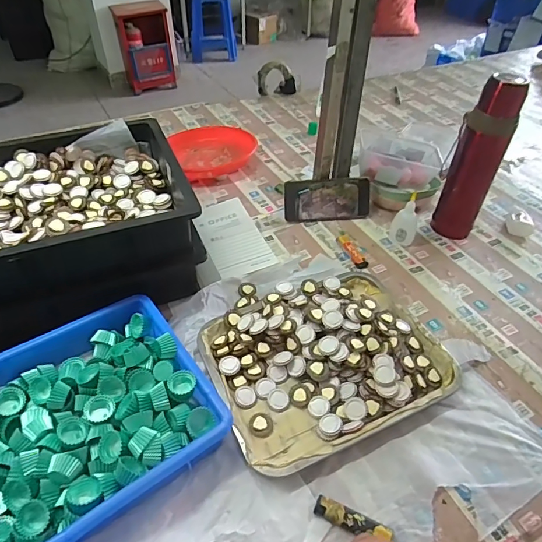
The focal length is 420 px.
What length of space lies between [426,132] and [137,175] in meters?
0.796

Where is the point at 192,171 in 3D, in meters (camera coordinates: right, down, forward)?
(-0.169, -0.212, 0.894)

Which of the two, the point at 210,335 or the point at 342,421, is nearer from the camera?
the point at 342,421

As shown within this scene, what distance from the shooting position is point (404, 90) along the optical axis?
1323 mm

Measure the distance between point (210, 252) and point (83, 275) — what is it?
0.227 metres

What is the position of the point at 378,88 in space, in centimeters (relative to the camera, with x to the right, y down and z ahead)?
(34.0, -57.7, 132.2)

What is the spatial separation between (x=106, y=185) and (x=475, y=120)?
60.9 centimetres

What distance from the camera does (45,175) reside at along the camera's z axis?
2.170 ft

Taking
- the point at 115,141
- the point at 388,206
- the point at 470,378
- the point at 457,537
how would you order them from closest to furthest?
the point at 457,537 → the point at 470,378 → the point at 115,141 → the point at 388,206

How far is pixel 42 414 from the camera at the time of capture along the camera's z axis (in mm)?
490

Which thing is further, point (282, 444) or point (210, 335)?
point (210, 335)

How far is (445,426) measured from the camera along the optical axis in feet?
1.683

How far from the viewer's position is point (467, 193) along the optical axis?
72.9 cm

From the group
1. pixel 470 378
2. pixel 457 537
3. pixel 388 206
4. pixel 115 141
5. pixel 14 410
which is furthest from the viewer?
pixel 388 206

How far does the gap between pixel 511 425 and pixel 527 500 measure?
0.086m

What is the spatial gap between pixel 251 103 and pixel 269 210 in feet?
1.757

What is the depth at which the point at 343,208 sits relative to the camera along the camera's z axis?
80.3cm

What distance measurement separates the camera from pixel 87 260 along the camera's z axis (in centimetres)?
54.3

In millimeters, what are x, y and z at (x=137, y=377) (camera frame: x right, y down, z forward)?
(-167, 133, 521)

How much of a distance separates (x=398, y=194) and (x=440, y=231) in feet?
0.364

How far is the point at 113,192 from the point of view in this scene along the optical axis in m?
0.686

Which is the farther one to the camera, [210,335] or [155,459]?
[210,335]

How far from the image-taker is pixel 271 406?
527 millimetres
